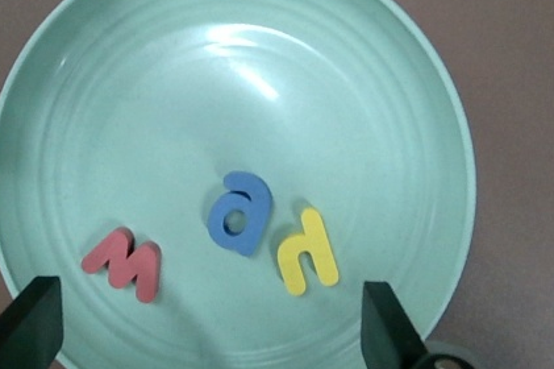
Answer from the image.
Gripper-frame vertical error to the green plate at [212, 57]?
Up 8.1 cm.
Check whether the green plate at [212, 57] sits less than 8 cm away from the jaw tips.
No.
